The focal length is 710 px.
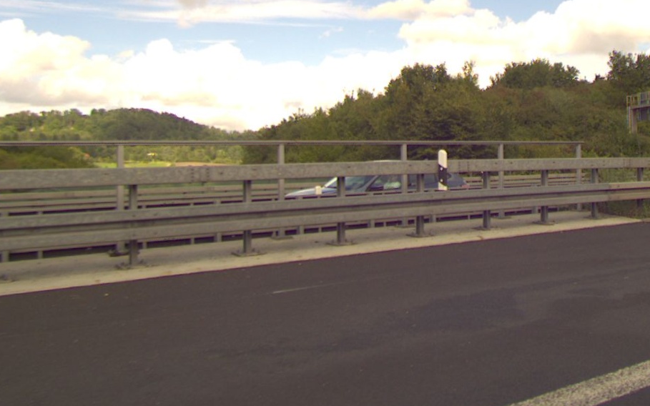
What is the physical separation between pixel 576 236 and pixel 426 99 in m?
24.7

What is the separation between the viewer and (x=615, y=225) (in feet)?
36.5

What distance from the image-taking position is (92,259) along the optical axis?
28.3 feet

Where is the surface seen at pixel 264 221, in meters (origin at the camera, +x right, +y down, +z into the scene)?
(-0.68, 0.20, 8.50)

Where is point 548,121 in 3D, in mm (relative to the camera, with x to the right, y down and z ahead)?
(21560, -7402, 65962)

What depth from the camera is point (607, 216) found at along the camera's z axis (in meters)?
12.0

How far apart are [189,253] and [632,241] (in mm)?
5868

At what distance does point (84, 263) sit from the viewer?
27.2 feet

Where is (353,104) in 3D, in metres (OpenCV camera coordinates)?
(3.15, -10.28, 76.39)

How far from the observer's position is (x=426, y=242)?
950 centimetres

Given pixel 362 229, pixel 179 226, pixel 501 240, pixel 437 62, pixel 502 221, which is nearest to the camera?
pixel 179 226

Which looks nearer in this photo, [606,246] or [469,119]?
[606,246]

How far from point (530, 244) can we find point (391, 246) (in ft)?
6.26

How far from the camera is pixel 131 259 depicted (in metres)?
8.51

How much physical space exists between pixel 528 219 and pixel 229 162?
18.4ft

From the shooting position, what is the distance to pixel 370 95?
78.1 meters

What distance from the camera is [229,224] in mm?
8280

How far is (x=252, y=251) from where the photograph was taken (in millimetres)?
8782

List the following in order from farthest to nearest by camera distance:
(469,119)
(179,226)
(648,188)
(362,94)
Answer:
(362,94)
(469,119)
(648,188)
(179,226)

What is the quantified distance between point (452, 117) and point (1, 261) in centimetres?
2636

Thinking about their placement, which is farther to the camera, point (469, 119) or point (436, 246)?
point (469, 119)

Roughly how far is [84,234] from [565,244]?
5.94 meters

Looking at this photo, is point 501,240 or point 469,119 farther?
point 469,119
